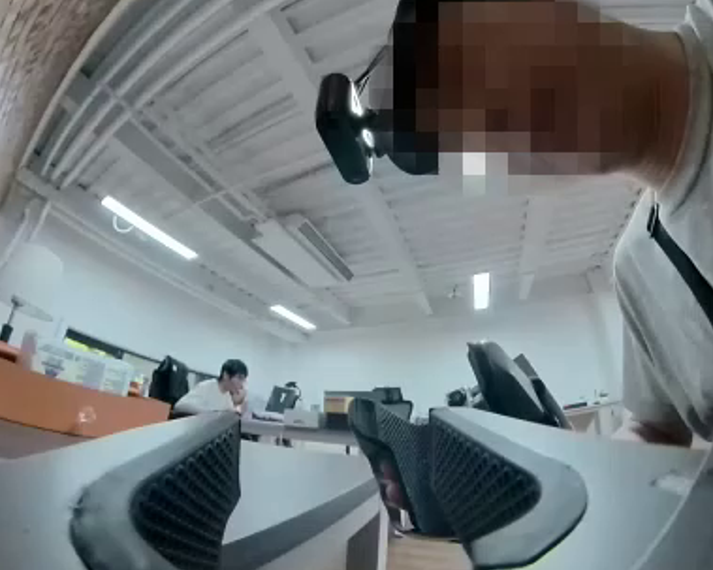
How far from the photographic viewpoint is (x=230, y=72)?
4.686 feet

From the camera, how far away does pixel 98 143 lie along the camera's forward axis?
1.380m

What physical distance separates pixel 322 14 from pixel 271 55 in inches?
14.89

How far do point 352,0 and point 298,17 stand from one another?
0.323 meters

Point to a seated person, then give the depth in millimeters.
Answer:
(224,384), 1980 millimeters

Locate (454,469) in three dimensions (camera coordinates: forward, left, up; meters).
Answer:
(0.080, -0.031, -0.058)

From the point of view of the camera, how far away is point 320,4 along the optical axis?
1.129 metres

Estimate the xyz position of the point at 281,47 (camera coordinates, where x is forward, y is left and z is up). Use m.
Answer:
(1.258, 0.401, 1.341)

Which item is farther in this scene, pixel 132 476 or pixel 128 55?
pixel 128 55

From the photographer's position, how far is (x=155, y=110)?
1.549 metres

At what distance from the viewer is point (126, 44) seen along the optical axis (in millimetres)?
1018

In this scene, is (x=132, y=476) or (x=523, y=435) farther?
(x=523, y=435)

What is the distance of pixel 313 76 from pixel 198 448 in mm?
1951

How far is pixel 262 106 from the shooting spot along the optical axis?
66.32 inches

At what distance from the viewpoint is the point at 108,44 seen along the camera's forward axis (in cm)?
96.8

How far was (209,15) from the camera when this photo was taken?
87.1cm

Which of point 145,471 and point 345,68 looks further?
point 345,68
